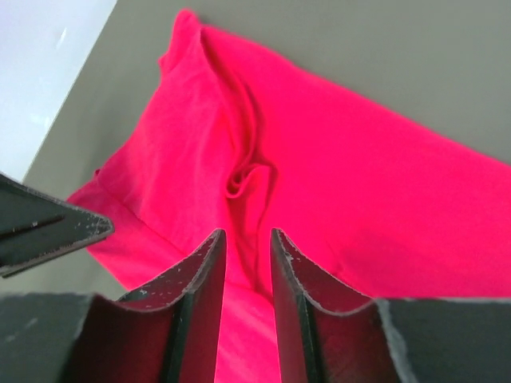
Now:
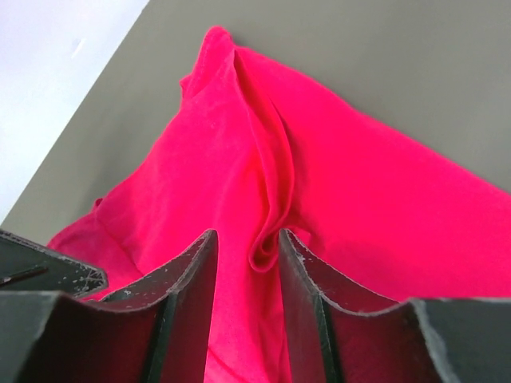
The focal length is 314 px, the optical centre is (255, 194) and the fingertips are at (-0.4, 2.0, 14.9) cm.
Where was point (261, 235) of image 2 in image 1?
[232, 172]
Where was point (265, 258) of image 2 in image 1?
[236, 188]
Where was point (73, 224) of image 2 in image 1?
[79, 190]
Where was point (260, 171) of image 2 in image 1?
[229, 125]
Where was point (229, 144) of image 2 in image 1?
[203, 107]
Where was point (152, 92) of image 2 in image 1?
[134, 71]
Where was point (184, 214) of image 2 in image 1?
[171, 168]
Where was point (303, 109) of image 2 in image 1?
[259, 73]
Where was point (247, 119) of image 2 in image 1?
[216, 85]
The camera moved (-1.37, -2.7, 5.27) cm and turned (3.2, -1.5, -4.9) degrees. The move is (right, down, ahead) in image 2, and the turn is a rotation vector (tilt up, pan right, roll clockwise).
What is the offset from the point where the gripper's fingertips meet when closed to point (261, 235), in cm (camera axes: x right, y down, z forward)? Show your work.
Match in image 1: (232, 172)
Lens distortion: small
Without the rotation = (232, 172) rotated by (-3.2, 1.5, 4.9) degrees = (241, 188)
Parallax in y = 188 - 235 = -47 px
Pixels from centre = 188 - 194 = -6 px
Depth = (focal length * move down - pixels from centre * move ahead) / parallax = (314 * (-2.7) - (-6) * 5.27) / (-47) = (-847.8 - (-31.62)) / (-47) = -816.18 / (-47) = 17.4 cm
Right of the camera = (x - centre x) * depth / focal length = (261 - 255) * 17.4 / 314 = 0.3 cm
Down from the camera = (y - centre y) * depth / focal length = (235 - 194) * 17.4 / 314 = 2.3 cm
From the fingertips = (right, down, depth) - fingertips = (0.3, 2.3, 17.4) - (-0.4, 2.0, 14.9) = (0.7, 0.3, 2.5) cm
Between the fingers? no
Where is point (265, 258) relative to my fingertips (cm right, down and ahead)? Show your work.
Match in image 1: (236, 188)
Lens distortion: small
Without the rotation = (236, 188) rotated by (-3.2, 1.5, 4.9) degrees = (244, 204)
Parallax in y = 204 - 258 = -54 px
Pixels from centre = 204 - 194 = 10 px
Depth = (focal length * move down - pixels from centre * move ahead) / parallax = (314 * (-2.7) - 10 * 5.27) / (-54) = (-847.8 - 52.7) / (-54) = -900.5 / (-54) = 16.7 cm
Right of the camera = (x - centre x) * depth / focal length = (265 - 255) * 16.7 / 314 = 0.5 cm
Down from the camera = (y - centre y) * depth / focal length = (258 - 194) * 16.7 / 314 = 3.4 cm
From the fingertips = (right, down, depth) - fingertips = (0.5, 3.4, 16.7) - (-0.4, 2.0, 14.9) = (0.9, 1.4, 1.8) cm
Between the fingers? no
